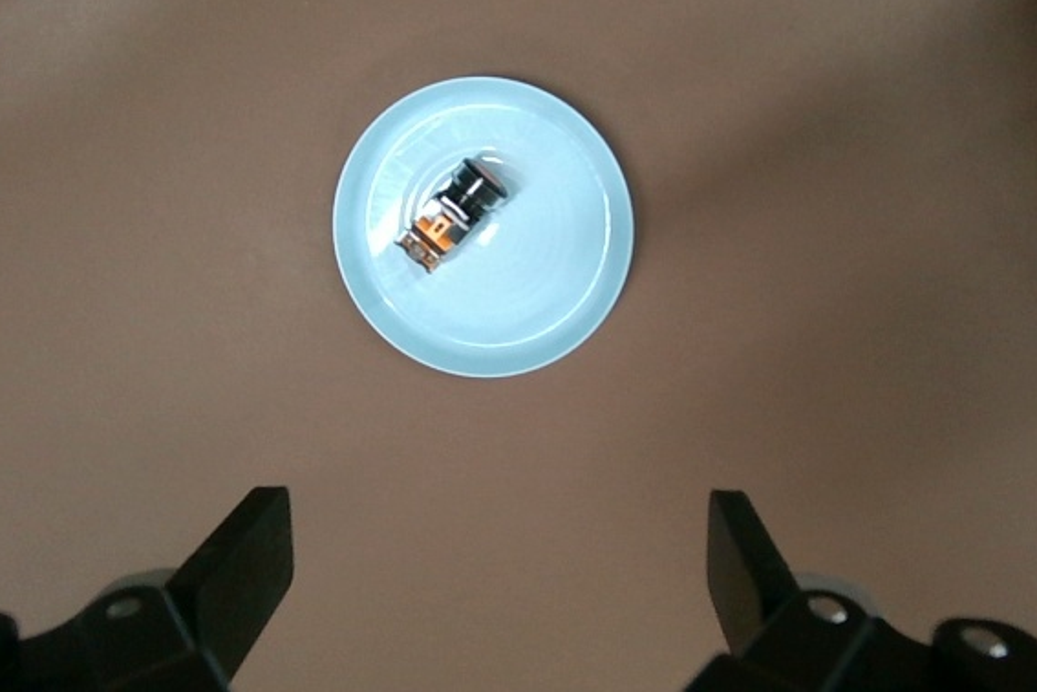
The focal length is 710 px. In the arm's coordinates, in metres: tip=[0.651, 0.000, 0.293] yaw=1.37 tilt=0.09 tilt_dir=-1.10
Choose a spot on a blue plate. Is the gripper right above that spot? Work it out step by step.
Blue plate: pixel (533, 281)
Where the gripper would land: (560, 294)
Offset right in the image ≈ -0.017 m
Offset up in the image ≈ 0.008 m
Image right, in the arm's axes = (cos(yaw), sin(yaw)) = (cos(1.37), sin(1.37)) = (0.199, 0.980)
Image up, in the arm's axes = (-sin(yaw), cos(yaw)) = (-0.980, 0.199)
Move = offset right · image right + offset up · image up = -0.017 · (0.199, 0.980) + 0.008 · (-0.980, 0.199) = (-0.011, -0.015) m
New position = tip + move = (0.651, 0.000) + (-0.011, -0.015) = (0.640, -0.015) m
Distance to move = √((-0.011)² + (-0.015)²) = 0.019 m
Lined up (within 0.02 m)? 0.019 < 0.02, so yes
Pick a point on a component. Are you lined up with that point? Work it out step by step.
Component: pixel (449, 216)
Where the gripper would land: (560, 294)
Offset right in the image ≈ -0.062 m
Offset up in the image ≈ 0.052 m
Image right, in the arm's axes = (cos(yaw), sin(yaw)) = (cos(1.37), sin(1.37)) = (0.199, 0.980)
Image up, in the arm's axes = (-sin(yaw), cos(yaw)) = (-0.980, 0.199)
Move = offset right · image right + offset up · image up = -0.062 · (0.199, 0.980) + 0.052 · (-0.980, 0.199) = (-0.063, -0.050) m
New position = tip + move = (0.651, 0.000) + (-0.063, -0.050) = (0.588, -0.050) m
Distance to move = √((-0.063)² + (-0.050)²) = 0.080 m
Lined up (within 0.02 m)? 0.080 ≥ 0.02, so no
